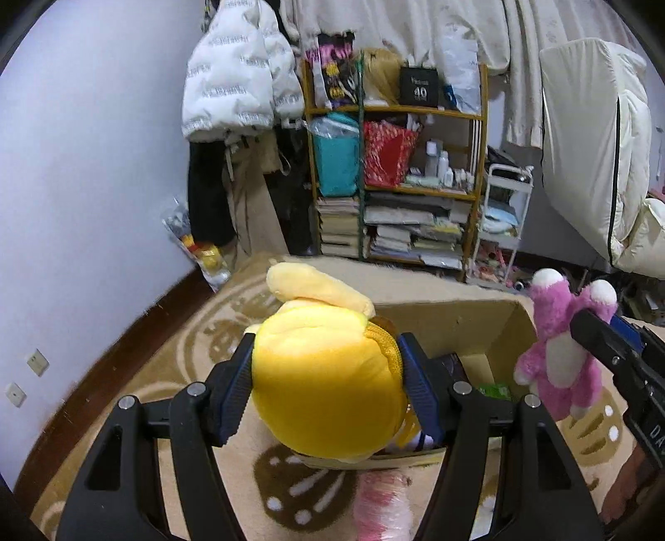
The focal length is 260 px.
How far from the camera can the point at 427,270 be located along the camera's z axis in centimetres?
113.0

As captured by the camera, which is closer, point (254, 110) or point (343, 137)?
point (254, 110)

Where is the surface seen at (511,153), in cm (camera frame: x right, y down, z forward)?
(86.6, -56.0, 89.0)

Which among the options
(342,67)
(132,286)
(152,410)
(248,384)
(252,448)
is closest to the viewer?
(152,410)

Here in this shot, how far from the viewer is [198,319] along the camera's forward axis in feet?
1.415

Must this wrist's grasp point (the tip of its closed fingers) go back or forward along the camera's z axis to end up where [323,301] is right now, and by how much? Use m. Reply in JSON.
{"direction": "back", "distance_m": 0.018}

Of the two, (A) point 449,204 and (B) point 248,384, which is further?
(A) point 449,204

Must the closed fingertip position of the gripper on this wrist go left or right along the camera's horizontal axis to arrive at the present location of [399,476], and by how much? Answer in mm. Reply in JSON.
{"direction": "right", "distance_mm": 70}

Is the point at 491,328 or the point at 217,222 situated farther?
the point at 217,222

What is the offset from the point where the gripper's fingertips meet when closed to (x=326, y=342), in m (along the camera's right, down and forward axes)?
(-0.001, -0.008, -0.037)

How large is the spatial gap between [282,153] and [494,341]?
3.490 feet

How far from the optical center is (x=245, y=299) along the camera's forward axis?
47.0cm

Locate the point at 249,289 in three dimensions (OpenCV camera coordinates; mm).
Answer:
(-159, 36, 499)

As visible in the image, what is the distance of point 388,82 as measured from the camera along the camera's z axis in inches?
29.81

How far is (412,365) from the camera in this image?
9.3 cm

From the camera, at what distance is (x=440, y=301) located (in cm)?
24.4

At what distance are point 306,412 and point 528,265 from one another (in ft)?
5.143

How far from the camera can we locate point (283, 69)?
67.0cm

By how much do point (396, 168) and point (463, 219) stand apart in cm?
36.9

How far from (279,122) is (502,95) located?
101.5 cm

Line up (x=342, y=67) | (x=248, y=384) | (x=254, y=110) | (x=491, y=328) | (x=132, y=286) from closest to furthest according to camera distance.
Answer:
(x=248, y=384) < (x=491, y=328) < (x=254, y=110) < (x=342, y=67) < (x=132, y=286)

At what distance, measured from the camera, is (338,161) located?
35.48 inches

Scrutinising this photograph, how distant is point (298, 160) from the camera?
1094 mm

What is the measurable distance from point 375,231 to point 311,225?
0.285m

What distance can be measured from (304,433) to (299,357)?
3.8cm

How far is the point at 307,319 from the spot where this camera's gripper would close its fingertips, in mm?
35

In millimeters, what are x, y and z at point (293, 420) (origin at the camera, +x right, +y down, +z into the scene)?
(-15, 63, 95)
